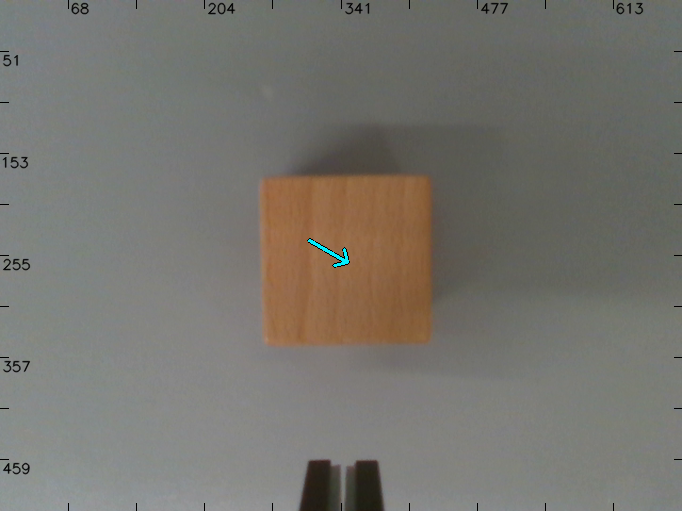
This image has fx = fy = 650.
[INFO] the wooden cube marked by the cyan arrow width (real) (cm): 4.3
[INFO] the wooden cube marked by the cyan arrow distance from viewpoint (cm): 16.6
